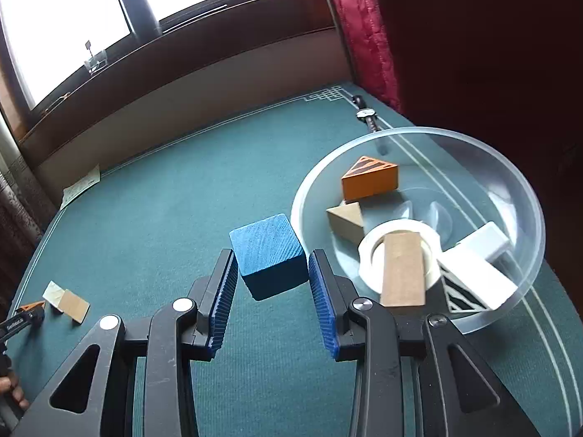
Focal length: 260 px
Operator: Which way should I push the small blue block at [270, 254] to get it closer to the brown block at [371, 176]: left or right, from the camera's view?
Robot: right
Operator: Suppose the small blue block at [270, 254] is pushed on its right side, camera view. Does it slide toward the brown block at [371, 176]?
Robot: no
